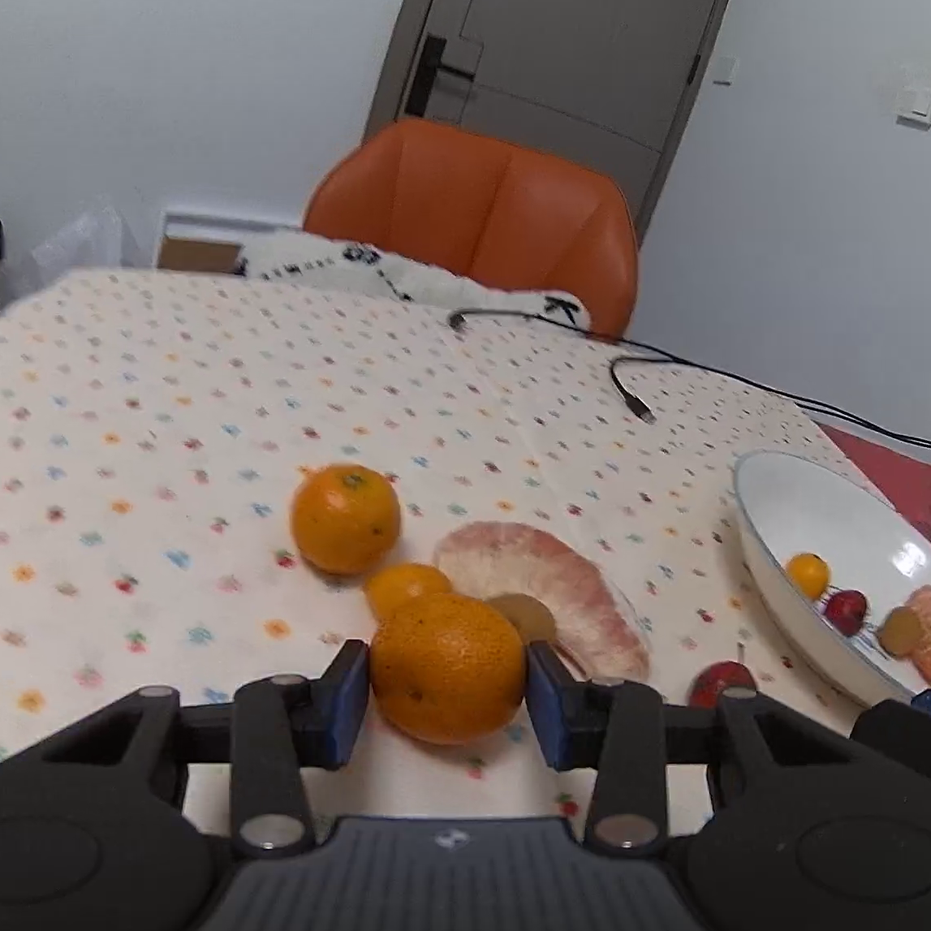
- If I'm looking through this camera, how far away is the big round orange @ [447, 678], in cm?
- Looks like 13.6 cm.
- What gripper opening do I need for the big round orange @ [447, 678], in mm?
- 40 mm or so.
